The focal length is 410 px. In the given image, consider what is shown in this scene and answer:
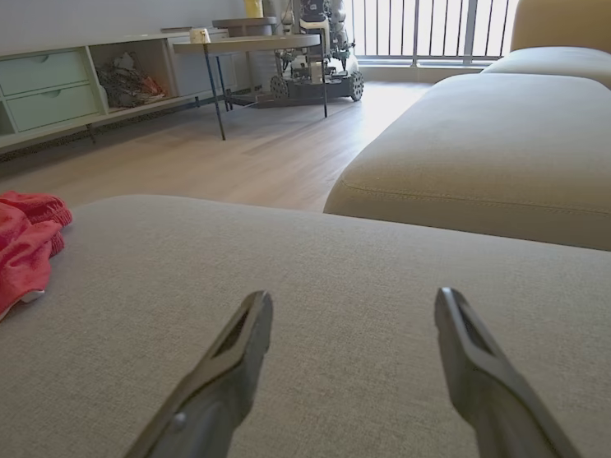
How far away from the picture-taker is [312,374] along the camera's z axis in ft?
0.675

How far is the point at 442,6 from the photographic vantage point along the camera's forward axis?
3.499 meters

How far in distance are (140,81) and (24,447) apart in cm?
263.4

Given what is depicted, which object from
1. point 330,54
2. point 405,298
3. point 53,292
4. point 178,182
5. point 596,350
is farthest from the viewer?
point 330,54

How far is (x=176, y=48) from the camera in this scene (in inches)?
86.82

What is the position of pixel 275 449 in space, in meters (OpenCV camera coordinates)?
(-0.013, 0.096, 0.170)

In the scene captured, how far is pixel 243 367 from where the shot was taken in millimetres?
80

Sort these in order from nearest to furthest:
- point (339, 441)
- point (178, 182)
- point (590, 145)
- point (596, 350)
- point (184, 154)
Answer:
point (339, 441) < point (596, 350) < point (590, 145) < point (178, 182) < point (184, 154)

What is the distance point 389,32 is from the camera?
12.459 feet

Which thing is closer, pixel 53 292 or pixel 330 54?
pixel 53 292

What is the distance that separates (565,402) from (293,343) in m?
0.141

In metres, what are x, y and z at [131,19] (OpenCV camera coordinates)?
(-1.011, -1.226, 2.590)

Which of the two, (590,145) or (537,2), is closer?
(590,145)

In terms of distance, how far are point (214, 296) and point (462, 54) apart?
152.84 inches

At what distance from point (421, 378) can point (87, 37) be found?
2741mm

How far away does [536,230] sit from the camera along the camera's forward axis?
0.488 metres

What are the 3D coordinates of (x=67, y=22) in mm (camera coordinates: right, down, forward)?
(-1222, -1059, 2286)

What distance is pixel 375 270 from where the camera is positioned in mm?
293

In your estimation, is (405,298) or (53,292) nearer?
(405,298)

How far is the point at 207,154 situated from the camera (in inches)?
80.32

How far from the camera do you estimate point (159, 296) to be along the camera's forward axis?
0.291m

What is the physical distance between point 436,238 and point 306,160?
5.003ft

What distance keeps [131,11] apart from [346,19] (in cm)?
133.5
